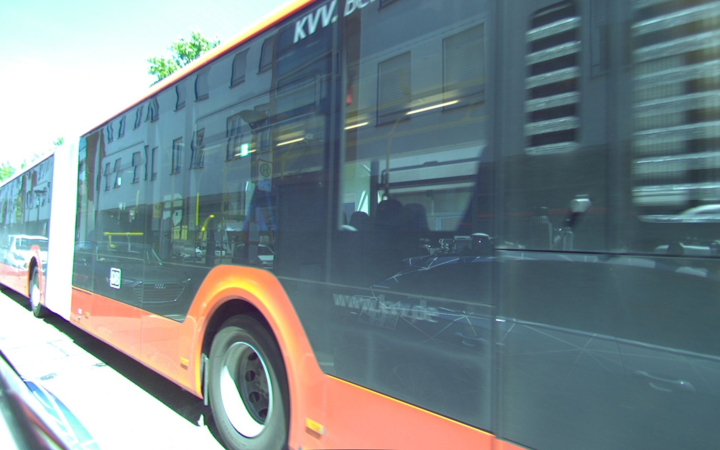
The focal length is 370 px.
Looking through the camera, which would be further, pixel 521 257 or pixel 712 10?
pixel 521 257

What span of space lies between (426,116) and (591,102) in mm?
2044

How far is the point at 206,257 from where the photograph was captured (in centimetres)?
649

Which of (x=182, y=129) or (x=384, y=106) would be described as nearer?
(x=384, y=106)

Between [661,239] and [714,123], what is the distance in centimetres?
40

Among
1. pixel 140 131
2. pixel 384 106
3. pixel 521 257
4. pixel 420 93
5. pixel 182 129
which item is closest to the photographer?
pixel 420 93

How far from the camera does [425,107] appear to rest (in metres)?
1.60

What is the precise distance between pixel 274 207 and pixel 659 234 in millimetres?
2002

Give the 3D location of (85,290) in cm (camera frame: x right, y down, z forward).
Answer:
(-348, 83, 484)

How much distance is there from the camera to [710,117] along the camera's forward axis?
39.9 inches

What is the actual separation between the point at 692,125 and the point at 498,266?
281 centimetres

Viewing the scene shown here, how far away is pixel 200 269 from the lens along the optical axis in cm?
662

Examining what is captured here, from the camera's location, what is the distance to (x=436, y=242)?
10.6 ft

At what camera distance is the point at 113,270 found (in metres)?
3.96

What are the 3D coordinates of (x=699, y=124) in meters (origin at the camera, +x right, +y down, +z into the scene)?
(0.94, -0.26, 1.02)

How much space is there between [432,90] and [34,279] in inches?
319

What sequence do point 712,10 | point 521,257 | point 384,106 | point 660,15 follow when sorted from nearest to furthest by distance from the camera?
point 712,10 → point 660,15 → point 384,106 → point 521,257

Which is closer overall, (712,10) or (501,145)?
(712,10)

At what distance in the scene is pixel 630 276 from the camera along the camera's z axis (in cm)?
302

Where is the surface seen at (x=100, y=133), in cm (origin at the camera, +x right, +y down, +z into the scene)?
(-320, -110, 471)

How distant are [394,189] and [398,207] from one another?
0.29 feet

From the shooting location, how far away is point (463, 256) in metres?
3.50

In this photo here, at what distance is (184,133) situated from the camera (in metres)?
3.08
